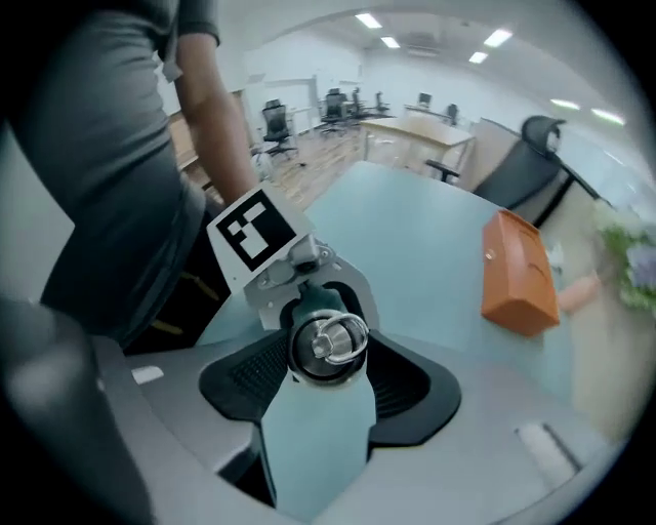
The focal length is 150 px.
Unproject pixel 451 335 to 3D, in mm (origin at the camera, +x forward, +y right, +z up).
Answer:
(194, 195, -127)

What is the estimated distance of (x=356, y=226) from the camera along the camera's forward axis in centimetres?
34.3

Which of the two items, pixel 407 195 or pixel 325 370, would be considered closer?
pixel 325 370

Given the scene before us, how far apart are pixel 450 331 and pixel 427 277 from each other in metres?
0.103

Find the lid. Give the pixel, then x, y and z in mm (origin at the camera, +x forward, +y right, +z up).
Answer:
(328, 344), at (85, -1, -52)

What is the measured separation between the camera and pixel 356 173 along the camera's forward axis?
48.5 centimetres

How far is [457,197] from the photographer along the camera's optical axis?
0.395 meters

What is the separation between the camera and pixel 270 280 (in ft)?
0.482

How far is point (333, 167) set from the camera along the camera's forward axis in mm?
2337

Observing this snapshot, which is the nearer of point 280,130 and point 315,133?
point 280,130

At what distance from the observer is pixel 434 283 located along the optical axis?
24.9cm

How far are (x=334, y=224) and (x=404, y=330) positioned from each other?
0.843ft

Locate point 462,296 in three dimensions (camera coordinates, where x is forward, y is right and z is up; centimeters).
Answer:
(22.7, 24.3, -7.4)

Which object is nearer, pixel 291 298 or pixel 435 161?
pixel 291 298

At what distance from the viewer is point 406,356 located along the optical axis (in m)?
0.055

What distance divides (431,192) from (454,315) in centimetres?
37.4

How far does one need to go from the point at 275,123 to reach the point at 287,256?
3.254 metres

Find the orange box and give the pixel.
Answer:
[520, 272]

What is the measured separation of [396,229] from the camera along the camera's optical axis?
13.00 inches
